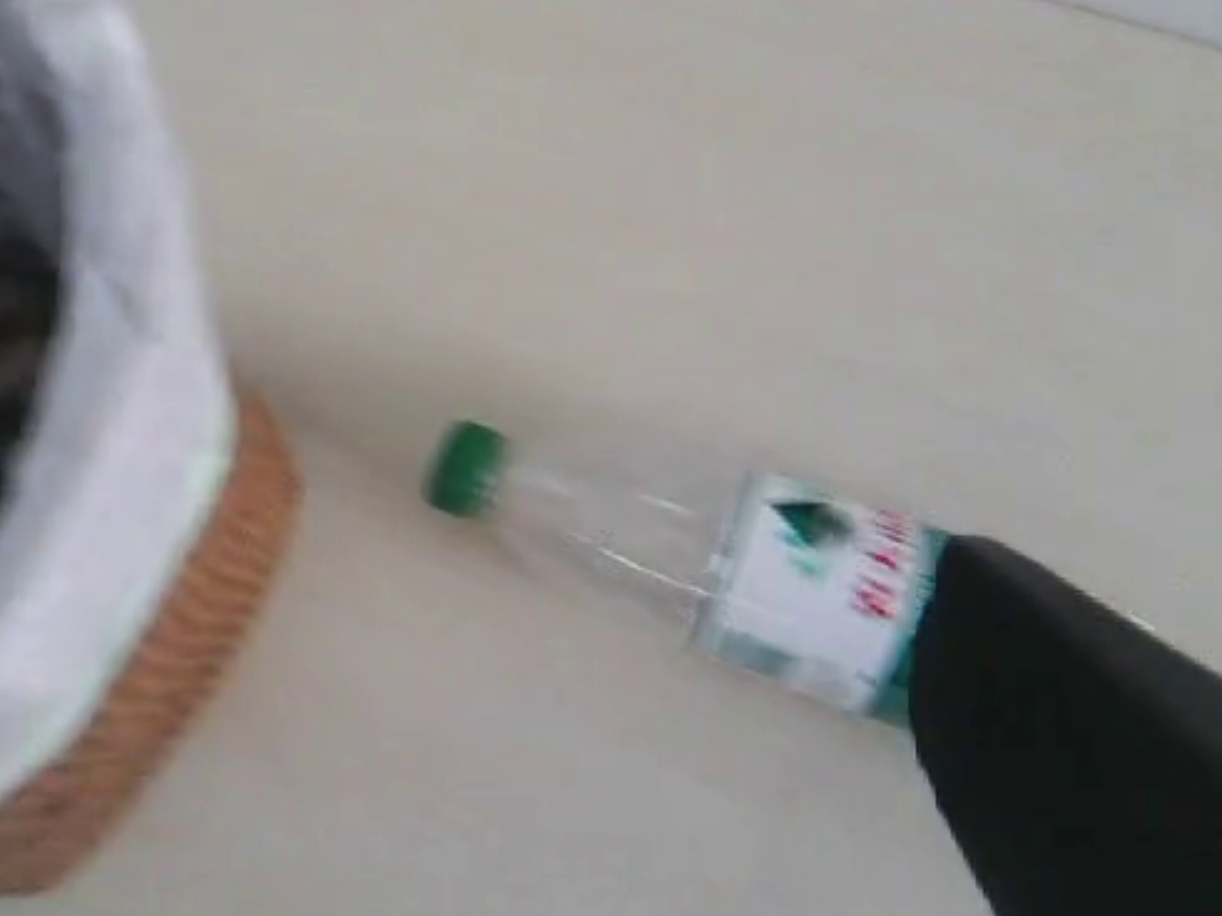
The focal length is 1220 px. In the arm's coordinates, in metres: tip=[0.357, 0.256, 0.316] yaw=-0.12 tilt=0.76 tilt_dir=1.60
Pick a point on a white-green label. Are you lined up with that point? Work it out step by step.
White-green label: pixel (825, 576)
Where the gripper would land if it went straight down: (566, 764)
Offset right in the image ≈ 0.079 m
Offset up in the image ≈ 0.051 m
Image right, in the arm's axes = (cos(yaw), sin(yaw)) = (cos(-0.12), sin(-0.12)) = (0.993, -0.120)
Image up, in the arm's axes = (-sin(yaw), cos(yaw)) = (0.120, 0.993)
Move = offset right · image right + offset up · image up = 0.079 · (0.993, -0.120) + 0.051 · (0.120, 0.993) = (0.085, 0.041) m
Target = tip + move = (0.357, 0.256) + (0.085, 0.041) = (0.442, 0.297) m
Distance to move = √(0.085² + 0.041²) = 0.094 m
Lined up (within 0.02 m)? 0.094 ≥ 0.02, so no
